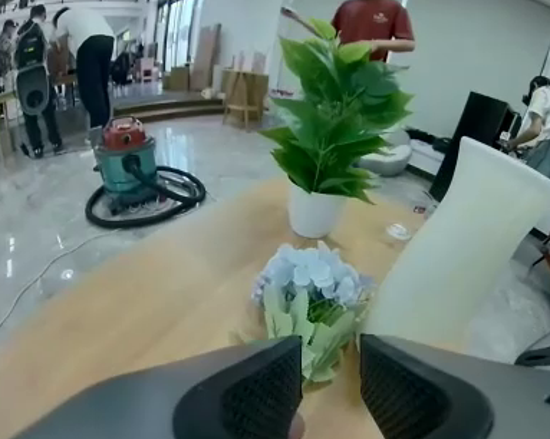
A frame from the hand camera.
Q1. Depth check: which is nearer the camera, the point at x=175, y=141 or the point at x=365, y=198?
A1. the point at x=365, y=198

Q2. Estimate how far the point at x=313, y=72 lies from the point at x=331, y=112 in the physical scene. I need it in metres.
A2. 0.06 metres

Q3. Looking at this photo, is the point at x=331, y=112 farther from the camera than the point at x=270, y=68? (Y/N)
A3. N

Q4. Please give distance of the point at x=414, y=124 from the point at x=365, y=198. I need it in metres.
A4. 2.68 metres

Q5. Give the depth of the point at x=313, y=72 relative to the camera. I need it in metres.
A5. 0.25 metres

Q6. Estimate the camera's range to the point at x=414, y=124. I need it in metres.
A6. 2.17 metres

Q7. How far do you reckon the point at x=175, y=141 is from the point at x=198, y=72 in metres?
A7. 2.66 metres

